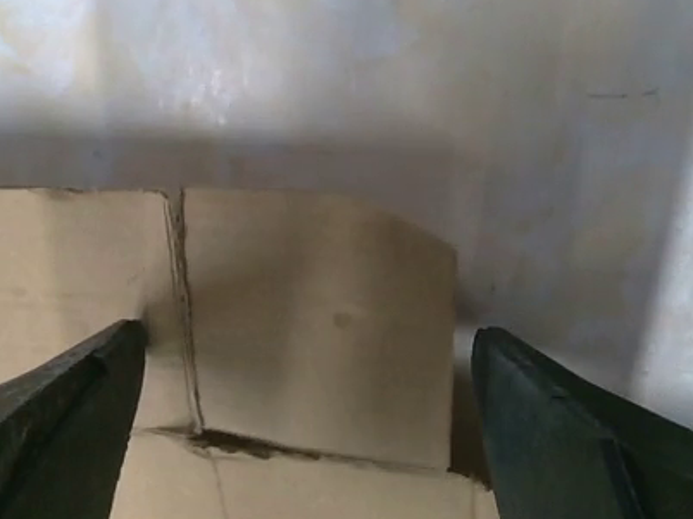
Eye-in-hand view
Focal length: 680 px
How far does pixel (257,45) lie from the point of view of this shot, in centimeters? Reply in plain English.
That's 15.2 cm.
Verify: pixel (681,176) has smaller depth from the camera than pixel (466,338).
Yes
please estimate depth for pixel (166,33)
Use centimeters. Reply in plain English.
15.8 cm from the camera.
Find which of pixel (633,111) and pixel (231,149) lies farther from the camera. Reply in plain English.
Pixel (231,149) is more distant.
From the camera, how far is pixel (531,231), in centimeters? Reply in plain English.
Depth: 14.7 cm.
If you measured straight from pixel (231,149) to pixel (681,176) with a ruler, what would you get, in centimeters? Reply in plain English.
Just about 9.8 cm.
